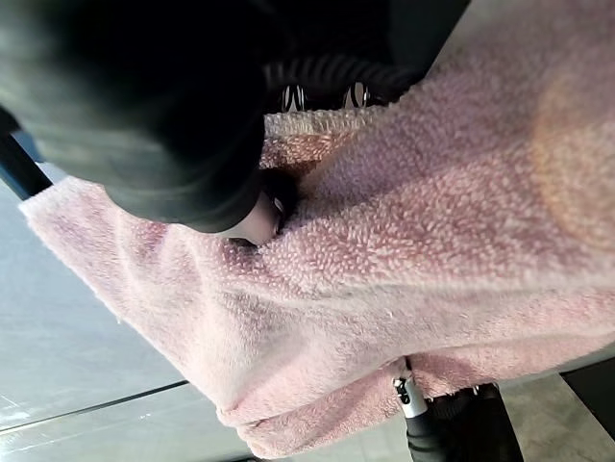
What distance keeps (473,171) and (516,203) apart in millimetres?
18

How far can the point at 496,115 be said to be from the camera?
0.324ft

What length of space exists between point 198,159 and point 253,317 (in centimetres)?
6.5

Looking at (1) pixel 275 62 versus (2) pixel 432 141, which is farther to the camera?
(2) pixel 432 141

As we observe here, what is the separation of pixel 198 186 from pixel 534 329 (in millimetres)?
151

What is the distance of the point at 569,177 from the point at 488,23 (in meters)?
0.054

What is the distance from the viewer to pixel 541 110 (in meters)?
0.097

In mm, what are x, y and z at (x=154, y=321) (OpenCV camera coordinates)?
(-58, 32, 129)

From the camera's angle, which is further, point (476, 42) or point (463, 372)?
point (463, 372)

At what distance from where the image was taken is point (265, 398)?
15.8cm

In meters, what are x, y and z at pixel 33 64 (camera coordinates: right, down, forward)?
(-0.031, -0.021, 0.036)

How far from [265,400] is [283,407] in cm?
1.1

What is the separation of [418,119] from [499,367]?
18.6 cm

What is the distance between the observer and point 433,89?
95 mm

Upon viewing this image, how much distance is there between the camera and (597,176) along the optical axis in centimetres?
9.4

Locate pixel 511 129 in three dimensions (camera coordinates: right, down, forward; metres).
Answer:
(0.071, -0.037, 0.100)

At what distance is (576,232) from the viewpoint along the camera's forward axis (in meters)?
0.101

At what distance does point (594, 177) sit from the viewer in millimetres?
94

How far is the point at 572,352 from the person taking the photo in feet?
0.629

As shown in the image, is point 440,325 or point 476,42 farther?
point 440,325

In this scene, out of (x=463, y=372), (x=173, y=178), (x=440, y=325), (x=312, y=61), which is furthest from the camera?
(x=463, y=372)

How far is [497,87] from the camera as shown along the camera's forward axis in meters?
0.095

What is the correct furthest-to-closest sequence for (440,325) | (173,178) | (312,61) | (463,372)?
(463,372) → (440,325) → (312,61) → (173,178)
